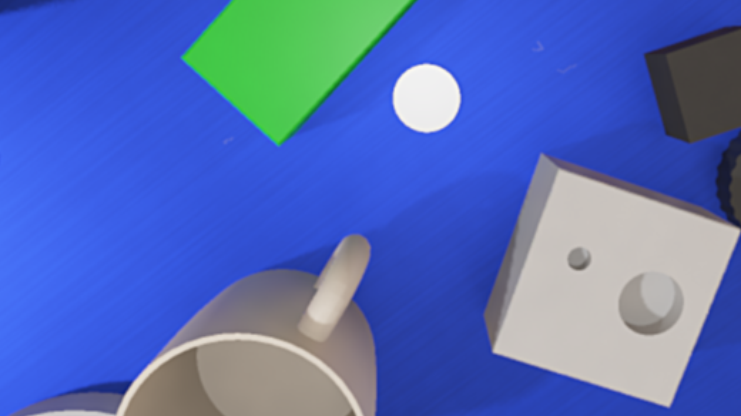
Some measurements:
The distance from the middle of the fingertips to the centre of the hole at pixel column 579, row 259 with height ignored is 0.05 metres.
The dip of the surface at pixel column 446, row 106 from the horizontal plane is 0°.
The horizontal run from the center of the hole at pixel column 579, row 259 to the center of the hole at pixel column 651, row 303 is 0.03 metres.
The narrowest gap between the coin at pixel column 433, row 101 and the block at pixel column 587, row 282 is 0.04 metres.
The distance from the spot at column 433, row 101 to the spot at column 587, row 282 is 0.09 metres.
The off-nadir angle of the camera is 10°.
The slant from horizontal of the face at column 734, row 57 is 0°.
